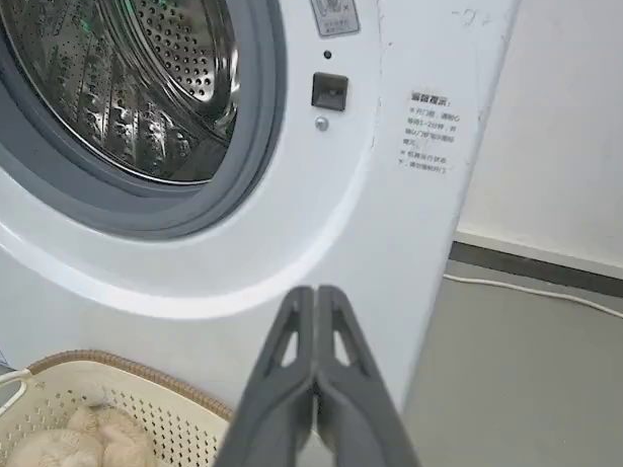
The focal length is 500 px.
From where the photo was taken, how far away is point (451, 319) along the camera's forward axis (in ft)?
2.79

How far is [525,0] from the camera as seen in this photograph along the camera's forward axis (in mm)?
710

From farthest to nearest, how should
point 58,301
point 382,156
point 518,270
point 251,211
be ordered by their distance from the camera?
1. point 518,270
2. point 58,301
3. point 251,211
4. point 382,156

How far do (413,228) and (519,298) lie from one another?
2.149 feet

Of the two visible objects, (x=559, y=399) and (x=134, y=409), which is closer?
(x=134, y=409)

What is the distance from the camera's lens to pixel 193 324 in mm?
470

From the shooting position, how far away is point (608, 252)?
860mm

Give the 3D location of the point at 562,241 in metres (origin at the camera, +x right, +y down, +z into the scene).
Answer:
(0.442, 0.014, 0.880)

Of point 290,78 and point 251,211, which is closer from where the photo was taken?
point 290,78

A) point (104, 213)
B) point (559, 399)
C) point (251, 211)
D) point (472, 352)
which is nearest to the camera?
point (251, 211)

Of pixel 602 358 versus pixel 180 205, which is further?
pixel 602 358

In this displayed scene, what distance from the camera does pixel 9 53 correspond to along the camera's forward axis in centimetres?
49.6

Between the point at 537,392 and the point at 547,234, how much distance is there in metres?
0.29

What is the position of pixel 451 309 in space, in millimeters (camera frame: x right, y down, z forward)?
(244, 134, 870)

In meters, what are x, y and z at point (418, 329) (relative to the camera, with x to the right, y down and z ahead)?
(0.083, 0.075, 0.383)

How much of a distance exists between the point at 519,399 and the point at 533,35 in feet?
1.73

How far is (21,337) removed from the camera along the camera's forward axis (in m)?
0.61

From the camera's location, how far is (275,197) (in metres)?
0.39

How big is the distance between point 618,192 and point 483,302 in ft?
0.91

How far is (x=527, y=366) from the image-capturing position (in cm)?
77.1

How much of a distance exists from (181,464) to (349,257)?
382mm

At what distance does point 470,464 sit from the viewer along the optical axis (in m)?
0.63

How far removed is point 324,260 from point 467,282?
63.2 cm
